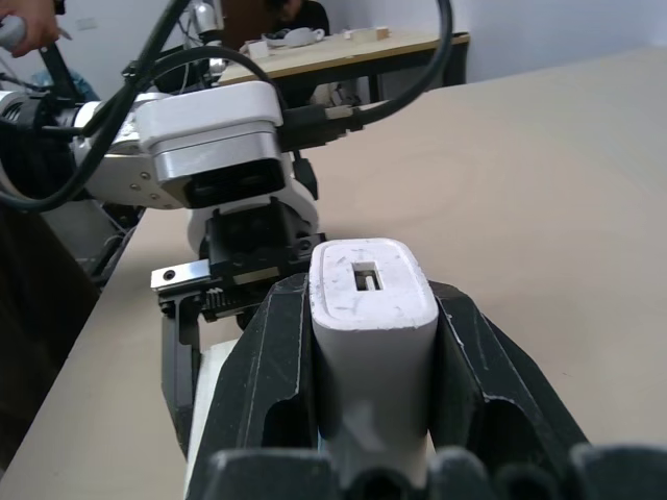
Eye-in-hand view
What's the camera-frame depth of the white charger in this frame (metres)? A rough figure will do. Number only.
0.07
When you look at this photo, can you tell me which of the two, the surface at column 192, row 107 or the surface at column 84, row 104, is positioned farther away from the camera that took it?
surface at column 84, row 104
